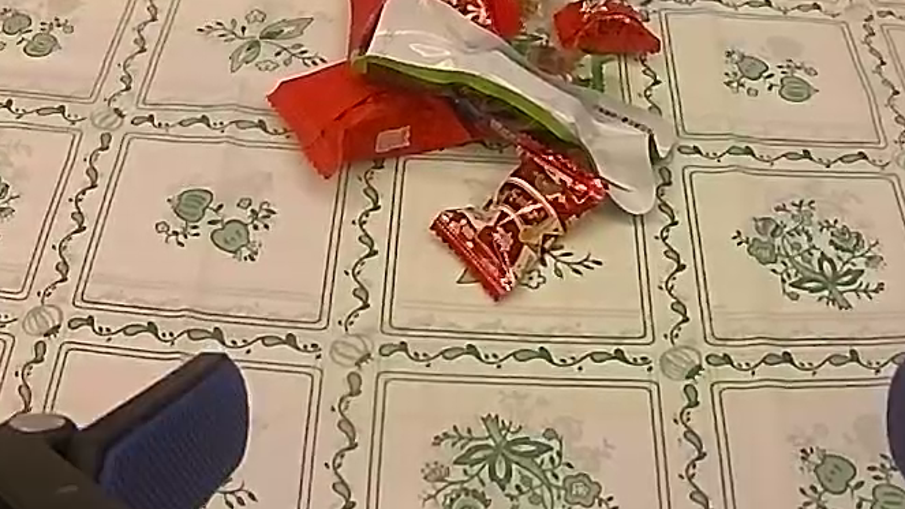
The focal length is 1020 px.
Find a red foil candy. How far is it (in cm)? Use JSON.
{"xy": [545, 194], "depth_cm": 33.4}
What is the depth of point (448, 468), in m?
0.279
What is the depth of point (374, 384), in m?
0.294
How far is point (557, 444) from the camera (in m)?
0.288
